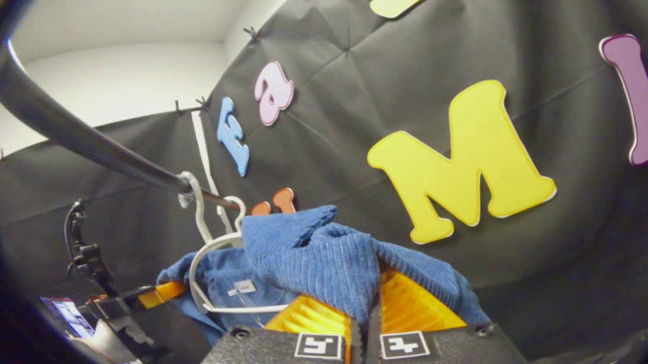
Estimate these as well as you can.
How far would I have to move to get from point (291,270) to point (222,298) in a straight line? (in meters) 0.177 m
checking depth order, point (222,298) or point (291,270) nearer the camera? point (291,270)
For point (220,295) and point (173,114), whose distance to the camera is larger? point (173,114)
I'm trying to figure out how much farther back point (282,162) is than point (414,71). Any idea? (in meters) 0.349 m
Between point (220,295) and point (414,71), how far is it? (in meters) 0.593 m
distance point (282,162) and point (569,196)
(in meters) 0.813 m
